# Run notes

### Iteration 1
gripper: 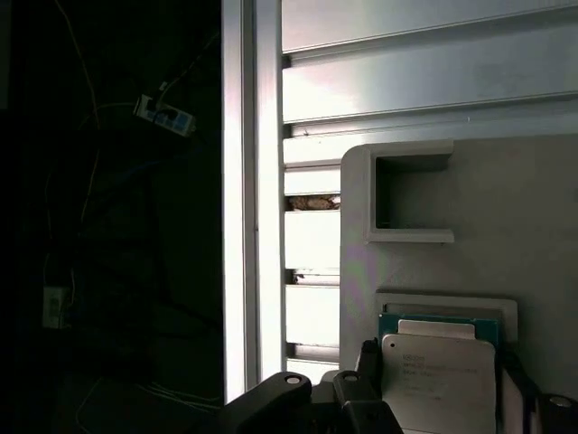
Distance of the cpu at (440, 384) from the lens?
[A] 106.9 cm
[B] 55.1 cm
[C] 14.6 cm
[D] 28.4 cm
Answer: C
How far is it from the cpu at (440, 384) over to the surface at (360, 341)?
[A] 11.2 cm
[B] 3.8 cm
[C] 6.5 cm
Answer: B
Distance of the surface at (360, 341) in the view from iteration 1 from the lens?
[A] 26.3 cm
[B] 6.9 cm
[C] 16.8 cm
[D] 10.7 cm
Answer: C

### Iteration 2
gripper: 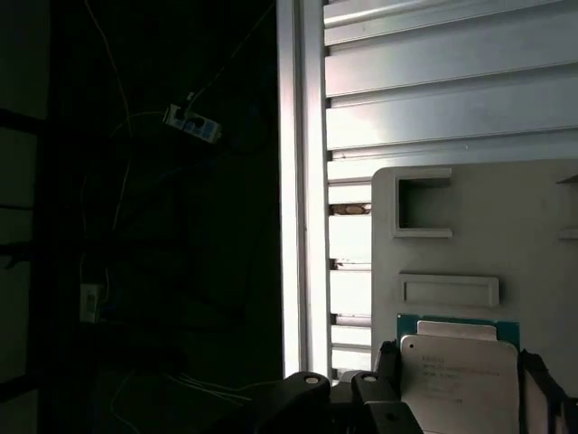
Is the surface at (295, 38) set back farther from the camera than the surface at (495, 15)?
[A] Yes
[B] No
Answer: A
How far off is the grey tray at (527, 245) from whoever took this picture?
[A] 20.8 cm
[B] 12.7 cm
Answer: A
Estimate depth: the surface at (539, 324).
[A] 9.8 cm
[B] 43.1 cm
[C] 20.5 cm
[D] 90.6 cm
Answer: C
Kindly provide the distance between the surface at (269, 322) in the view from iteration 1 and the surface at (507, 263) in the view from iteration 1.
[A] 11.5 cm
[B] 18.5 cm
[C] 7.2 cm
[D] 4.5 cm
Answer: A
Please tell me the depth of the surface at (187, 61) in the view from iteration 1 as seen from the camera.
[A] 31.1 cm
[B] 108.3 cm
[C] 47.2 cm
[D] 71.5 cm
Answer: B

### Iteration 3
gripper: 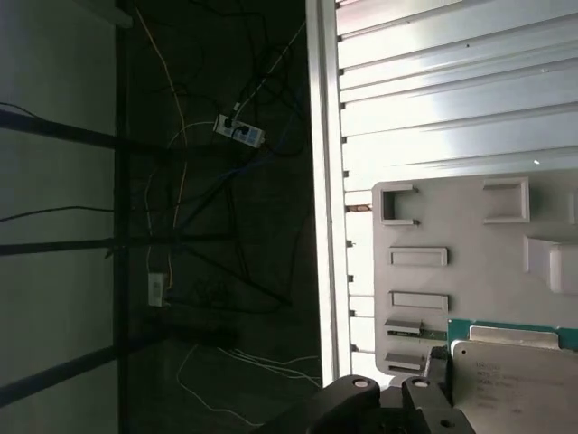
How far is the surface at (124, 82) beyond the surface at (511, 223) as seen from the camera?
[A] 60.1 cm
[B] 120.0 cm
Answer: B
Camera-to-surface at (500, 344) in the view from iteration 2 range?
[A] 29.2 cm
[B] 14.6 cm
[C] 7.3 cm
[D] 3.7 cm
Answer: B

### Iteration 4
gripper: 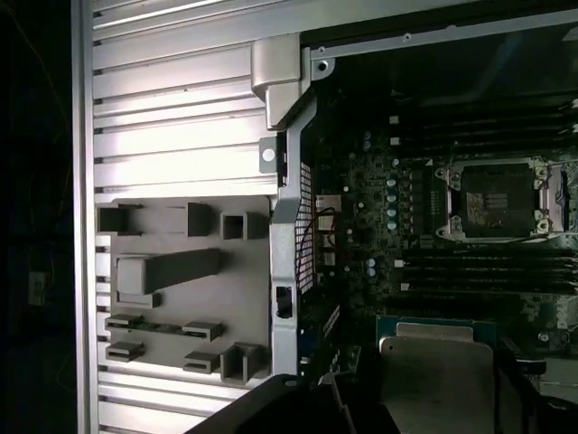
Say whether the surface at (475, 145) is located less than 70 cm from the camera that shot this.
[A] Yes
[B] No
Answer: A
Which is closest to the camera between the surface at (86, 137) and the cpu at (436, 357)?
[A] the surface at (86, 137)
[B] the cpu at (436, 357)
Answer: B
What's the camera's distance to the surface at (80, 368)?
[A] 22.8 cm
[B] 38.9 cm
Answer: B
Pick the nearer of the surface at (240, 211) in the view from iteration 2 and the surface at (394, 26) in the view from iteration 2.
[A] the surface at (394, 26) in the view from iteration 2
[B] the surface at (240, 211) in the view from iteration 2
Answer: A
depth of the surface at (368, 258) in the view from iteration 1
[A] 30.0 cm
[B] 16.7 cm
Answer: B
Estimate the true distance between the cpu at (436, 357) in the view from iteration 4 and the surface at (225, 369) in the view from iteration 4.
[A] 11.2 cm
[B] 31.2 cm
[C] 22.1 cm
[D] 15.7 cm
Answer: C
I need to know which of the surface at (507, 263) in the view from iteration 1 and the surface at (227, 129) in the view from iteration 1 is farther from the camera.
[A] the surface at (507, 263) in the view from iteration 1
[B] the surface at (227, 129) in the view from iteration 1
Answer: B
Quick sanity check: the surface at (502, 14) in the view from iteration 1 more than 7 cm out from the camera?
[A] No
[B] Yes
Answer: B
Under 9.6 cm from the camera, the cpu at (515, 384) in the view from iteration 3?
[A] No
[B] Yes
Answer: A
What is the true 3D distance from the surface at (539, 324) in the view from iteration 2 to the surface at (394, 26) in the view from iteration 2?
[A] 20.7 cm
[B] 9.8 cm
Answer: A
